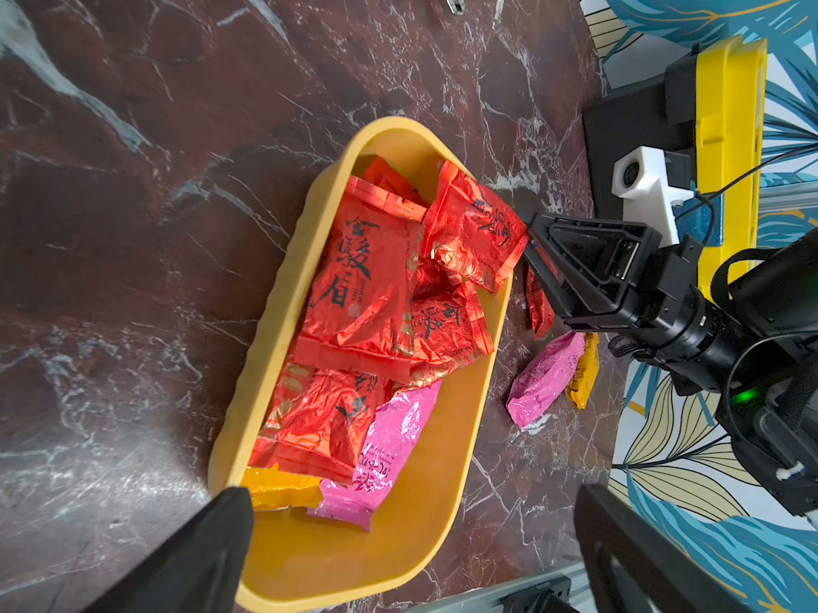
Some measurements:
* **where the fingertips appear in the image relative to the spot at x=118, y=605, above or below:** above
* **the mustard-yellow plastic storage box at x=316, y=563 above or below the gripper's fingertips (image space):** below
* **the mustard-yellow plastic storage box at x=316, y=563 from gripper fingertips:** 0.14 m
